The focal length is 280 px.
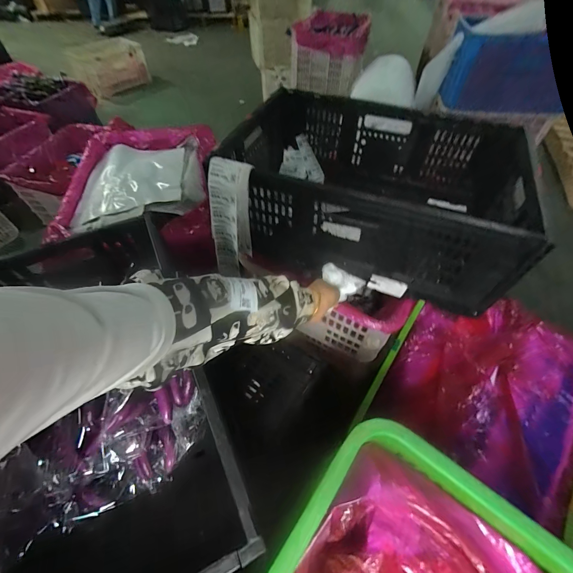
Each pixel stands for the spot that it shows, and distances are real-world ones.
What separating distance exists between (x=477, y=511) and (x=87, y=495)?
538mm

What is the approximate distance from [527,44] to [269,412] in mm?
1700

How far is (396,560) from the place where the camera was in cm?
28.4

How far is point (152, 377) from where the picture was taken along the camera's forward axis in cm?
27.9

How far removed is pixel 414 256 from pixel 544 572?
426mm

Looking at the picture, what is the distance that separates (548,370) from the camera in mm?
683

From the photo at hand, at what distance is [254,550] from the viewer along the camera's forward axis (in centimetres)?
28.8

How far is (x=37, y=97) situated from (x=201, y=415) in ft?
6.896

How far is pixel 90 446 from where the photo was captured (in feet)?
1.412

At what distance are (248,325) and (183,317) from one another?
9.9 cm

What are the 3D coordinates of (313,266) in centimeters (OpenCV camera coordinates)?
(6.2, -4.5, 64.9)

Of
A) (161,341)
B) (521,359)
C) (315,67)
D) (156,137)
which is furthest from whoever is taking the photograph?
(315,67)

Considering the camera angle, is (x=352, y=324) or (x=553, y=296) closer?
(x=352, y=324)

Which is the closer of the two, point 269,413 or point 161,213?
point 269,413

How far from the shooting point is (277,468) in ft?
1.683

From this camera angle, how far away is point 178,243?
2.389 ft

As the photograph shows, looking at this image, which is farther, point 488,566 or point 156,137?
point 156,137

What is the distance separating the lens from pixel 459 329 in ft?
2.446

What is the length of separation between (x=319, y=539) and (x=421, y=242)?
0.449m

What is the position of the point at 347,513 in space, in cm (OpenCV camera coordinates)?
(6.7, 24.6, 30.7)

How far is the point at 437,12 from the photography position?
5.630ft

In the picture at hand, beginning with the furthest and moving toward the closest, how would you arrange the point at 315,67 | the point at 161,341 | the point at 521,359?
the point at 315,67 → the point at 521,359 → the point at 161,341

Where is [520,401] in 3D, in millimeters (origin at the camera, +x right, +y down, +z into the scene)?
(530, 260, 642)
